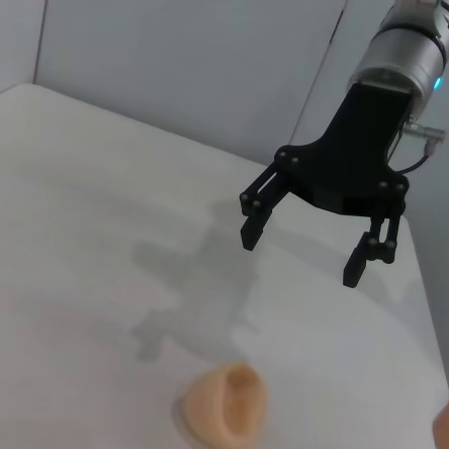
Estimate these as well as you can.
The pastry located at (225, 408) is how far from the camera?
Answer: 17.3 in.
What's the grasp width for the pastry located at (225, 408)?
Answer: 2.2 in.
